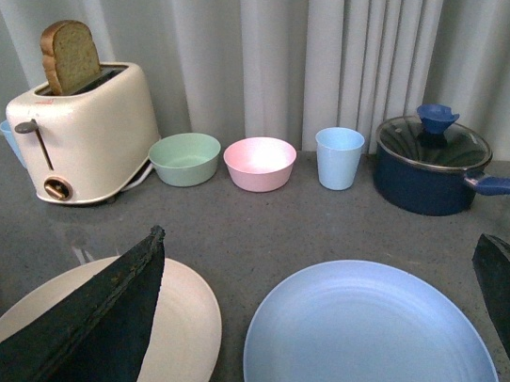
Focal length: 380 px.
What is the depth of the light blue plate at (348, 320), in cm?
37.0
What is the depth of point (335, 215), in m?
0.547
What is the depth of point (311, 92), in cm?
65.7
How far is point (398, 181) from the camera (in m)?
0.546
